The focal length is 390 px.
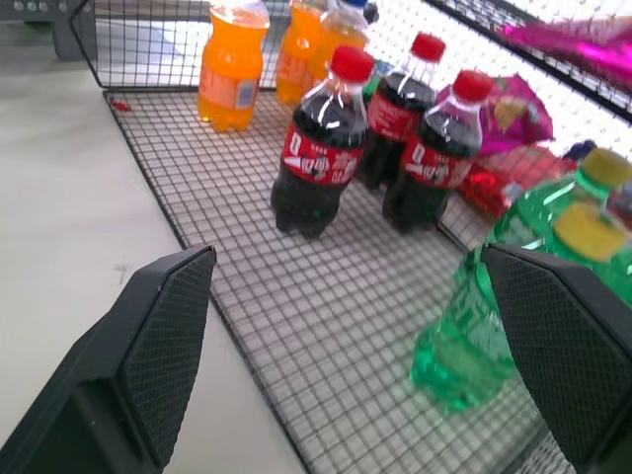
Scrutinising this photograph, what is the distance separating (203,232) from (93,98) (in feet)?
0.731

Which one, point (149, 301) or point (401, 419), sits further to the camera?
point (401, 419)

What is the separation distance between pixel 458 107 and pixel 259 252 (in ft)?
0.662

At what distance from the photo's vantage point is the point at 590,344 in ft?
0.211

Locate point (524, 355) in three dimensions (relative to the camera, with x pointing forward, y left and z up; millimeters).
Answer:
(84, -46, -26)

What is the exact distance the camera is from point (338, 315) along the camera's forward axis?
0.297 m

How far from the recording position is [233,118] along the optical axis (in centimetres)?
41.8

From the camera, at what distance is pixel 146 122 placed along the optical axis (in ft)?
1.329

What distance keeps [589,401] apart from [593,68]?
139 millimetres

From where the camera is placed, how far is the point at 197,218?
1.068 ft

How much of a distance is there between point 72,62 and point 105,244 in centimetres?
29.3

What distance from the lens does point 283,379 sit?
0.246 m

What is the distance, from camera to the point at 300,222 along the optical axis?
0.329 metres

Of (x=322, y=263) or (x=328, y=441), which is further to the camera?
(x=322, y=263)

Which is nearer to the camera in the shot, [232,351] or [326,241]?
[232,351]

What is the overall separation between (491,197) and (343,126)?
9.61 inches

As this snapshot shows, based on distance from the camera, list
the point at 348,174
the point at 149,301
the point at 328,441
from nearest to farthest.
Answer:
the point at 149,301, the point at 328,441, the point at 348,174

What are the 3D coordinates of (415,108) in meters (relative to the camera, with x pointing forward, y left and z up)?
(0.359, -0.095, 0.119)

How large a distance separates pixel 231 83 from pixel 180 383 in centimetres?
36.3

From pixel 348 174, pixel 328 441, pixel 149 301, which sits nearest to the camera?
pixel 149 301

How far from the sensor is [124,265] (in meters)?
0.271

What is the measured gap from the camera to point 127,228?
29.5 cm

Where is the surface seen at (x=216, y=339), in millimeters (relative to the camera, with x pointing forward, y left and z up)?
(252, 62, -66)
